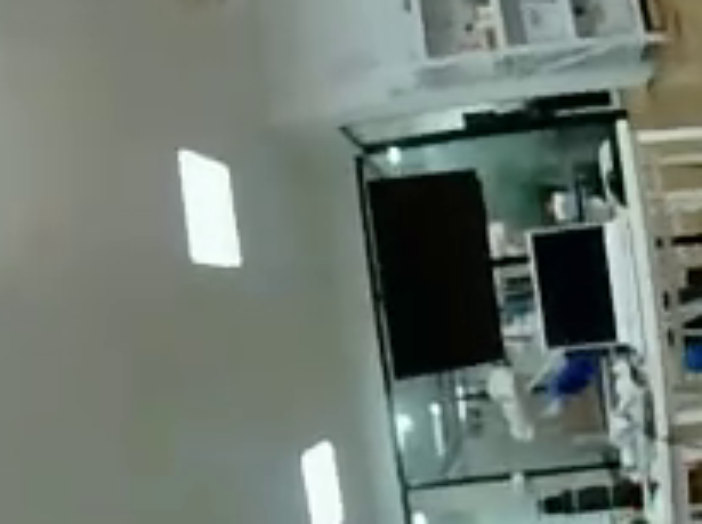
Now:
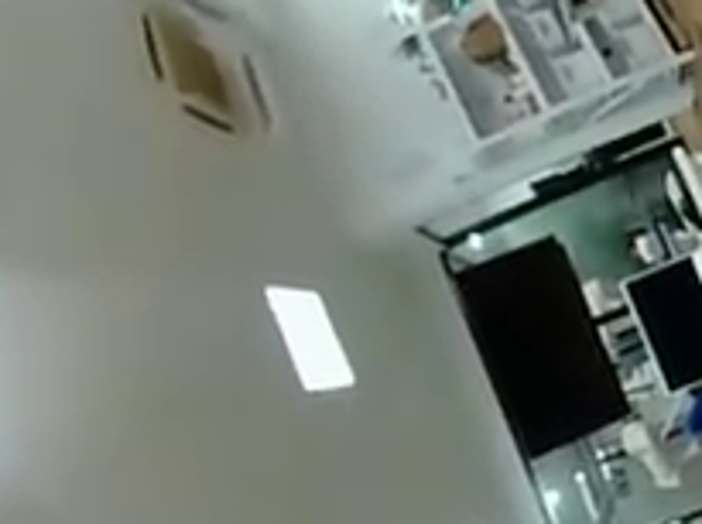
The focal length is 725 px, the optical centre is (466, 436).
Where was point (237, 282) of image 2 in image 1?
[154, 143]
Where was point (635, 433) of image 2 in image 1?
[501, 379]
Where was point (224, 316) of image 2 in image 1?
[134, 175]
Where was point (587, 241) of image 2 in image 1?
[504, 183]
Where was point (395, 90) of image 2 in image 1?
out of view
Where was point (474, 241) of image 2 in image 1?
[393, 154]
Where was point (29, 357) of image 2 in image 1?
out of view
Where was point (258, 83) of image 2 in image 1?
out of view
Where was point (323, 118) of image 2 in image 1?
out of view
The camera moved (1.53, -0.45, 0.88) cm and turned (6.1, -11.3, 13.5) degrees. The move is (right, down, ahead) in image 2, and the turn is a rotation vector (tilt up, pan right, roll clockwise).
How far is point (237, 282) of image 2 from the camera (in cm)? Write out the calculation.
In image 1: (154, 143)
Lens distortion: too large to triangulate
Estimated depth ≈ 327.4 cm
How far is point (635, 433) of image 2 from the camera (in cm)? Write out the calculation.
In image 1: (501, 379)
Lens distortion: small
Corrected for the turn = (501, 379) rotated by (-6.1, 11.3, -13.5) degrees = (640, 431)
Parallax in x = 640 - 635 = 5 px, too small to triangulate
Estimated depth ≈ 302.9 cm
